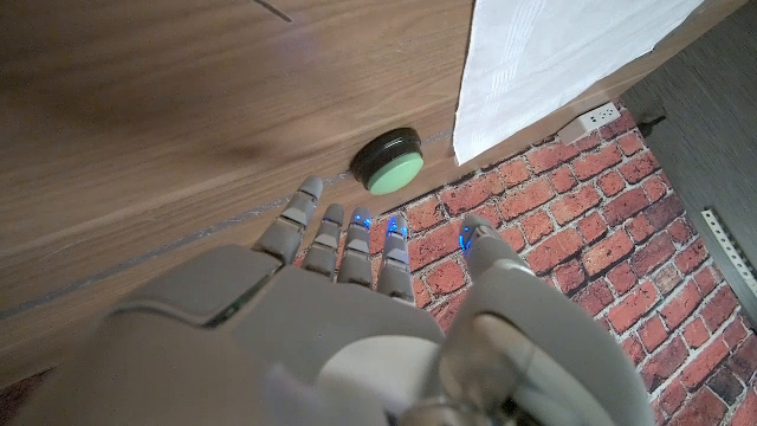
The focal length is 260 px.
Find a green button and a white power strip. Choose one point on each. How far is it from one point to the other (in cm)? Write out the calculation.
Green button: pixel (390, 167), depth ≈ 27.7 cm
White power strip: pixel (591, 118), depth ≈ 68.2 cm
Difference across the image ≈ 56.8 cm
Depth difference = 68.2 - 27.7 = 40.5 cm
Total distance = √(difference across the image² + depth difference²) = √(56.8² + 40.5²) = 69.8 cm
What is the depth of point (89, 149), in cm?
13.4
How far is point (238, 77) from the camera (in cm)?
13.8
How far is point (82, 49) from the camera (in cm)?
9.8
